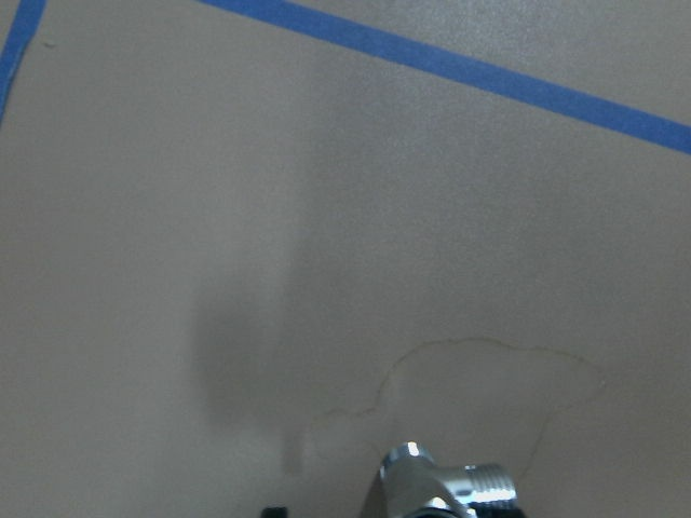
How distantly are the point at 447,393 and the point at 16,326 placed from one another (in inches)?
6.47

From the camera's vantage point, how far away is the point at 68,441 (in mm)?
187

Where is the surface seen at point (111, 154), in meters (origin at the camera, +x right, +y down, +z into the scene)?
(-0.089, -0.039, 0.190)

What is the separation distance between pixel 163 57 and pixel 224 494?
167 millimetres

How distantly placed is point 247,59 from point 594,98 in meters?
0.131

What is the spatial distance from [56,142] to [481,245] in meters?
0.166

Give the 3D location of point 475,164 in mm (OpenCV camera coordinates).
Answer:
(49, -35, 186)

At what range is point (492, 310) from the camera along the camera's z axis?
0.606 feet

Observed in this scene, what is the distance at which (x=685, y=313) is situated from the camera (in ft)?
0.601

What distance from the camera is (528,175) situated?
186mm

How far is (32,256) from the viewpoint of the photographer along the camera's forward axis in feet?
0.621

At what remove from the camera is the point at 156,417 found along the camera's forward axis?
0.612 ft

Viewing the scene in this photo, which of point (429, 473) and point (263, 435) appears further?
point (263, 435)

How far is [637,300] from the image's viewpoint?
0.184 meters

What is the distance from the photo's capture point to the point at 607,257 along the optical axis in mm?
184

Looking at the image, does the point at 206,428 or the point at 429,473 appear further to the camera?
the point at 206,428

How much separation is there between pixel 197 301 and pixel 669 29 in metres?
0.205

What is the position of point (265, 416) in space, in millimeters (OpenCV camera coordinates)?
(-30, 59, 186)

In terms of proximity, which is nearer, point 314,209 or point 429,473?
point 429,473

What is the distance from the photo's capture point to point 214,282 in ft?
0.615

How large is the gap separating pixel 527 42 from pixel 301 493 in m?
0.189
